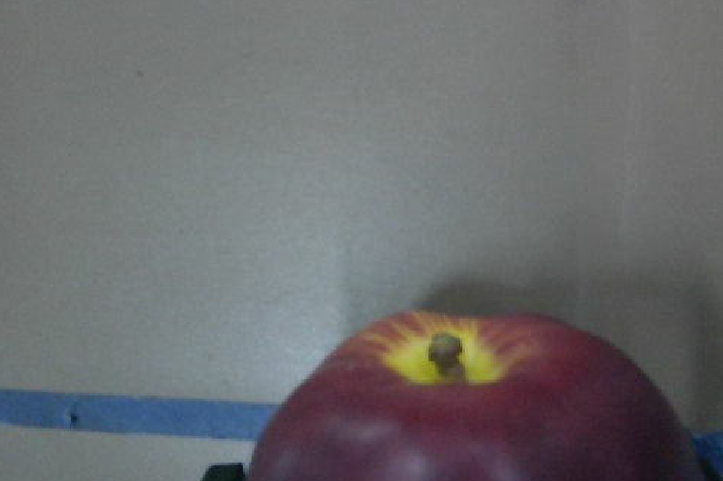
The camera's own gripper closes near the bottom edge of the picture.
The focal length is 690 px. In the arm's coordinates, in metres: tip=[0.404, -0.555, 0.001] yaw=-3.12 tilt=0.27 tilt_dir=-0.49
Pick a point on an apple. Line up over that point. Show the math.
Apple: pixel (472, 450)
Going straight down, the gripper lands at: (453, 471)
Gap right in the image ≈ 0.012 m
Gap up in the image ≈ 0.022 m
Image right, in the arm's axes = (cos(yaw), sin(yaw)) = (cos(-3.12), sin(-3.12)) = (-1.000, -0.022)
Image up, in the arm's axes = (-sin(yaw), cos(yaw)) = (0.022, -1.000)
Move = gap right × image right + gap up × image up = 0.012 × (-1.000, -0.022) + 0.022 × (0.022, -1.000) = (-0.012, -0.022) m
New position = tip + move = (0.404, -0.555) + (-0.012, -0.022) = (0.392, -0.577) m
Distance to move = √((-0.012)² + (-0.022)²) = 0.025 m
Lined up before the move (within 0.02 m)? 0.025 ≥ 0.02, so no
